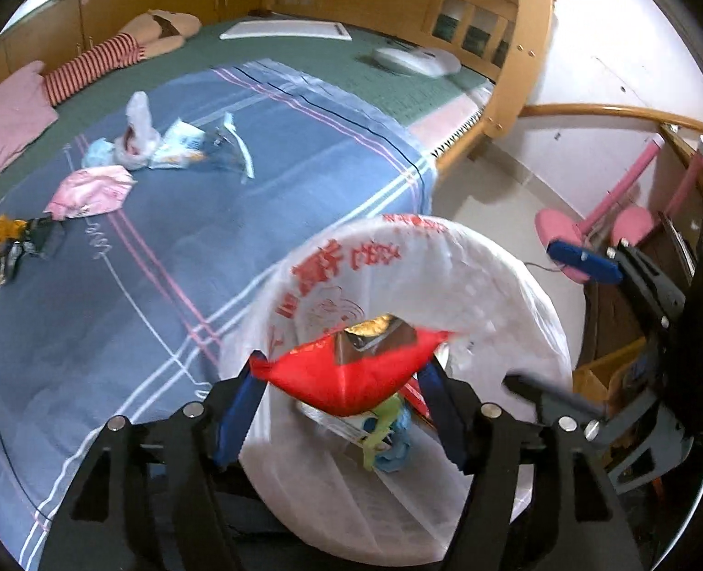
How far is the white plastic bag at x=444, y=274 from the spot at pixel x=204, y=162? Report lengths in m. 0.323 m.
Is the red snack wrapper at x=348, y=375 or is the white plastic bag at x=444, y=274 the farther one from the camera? The white plastic bag.
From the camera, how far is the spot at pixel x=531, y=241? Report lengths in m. 0.949 m.
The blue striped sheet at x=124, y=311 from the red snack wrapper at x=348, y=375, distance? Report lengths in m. 0.233 m.
